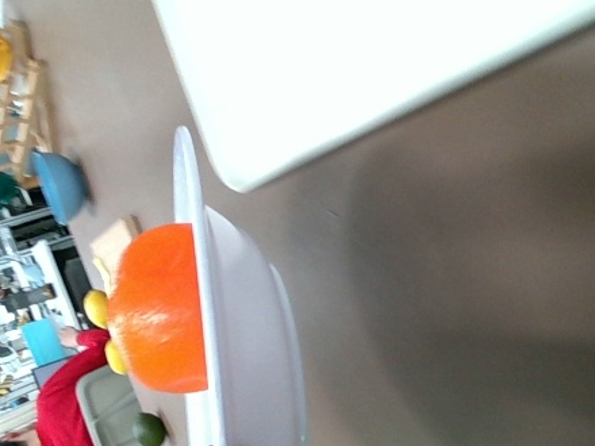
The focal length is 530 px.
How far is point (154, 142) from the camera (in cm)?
56.9
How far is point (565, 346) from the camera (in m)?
0.22
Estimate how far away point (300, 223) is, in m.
0.37
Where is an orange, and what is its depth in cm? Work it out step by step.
Location: (154, 302)
Edges: (146, 232), (161, 389)
Size in the image = sqrt((161 - 146)**2 + (389 - 232)**2) = 158 px
True size ~ 6.0 cm
Depth = focal length * true size / size in the image = 530 * 6.0 / 158 = 20.1 cm
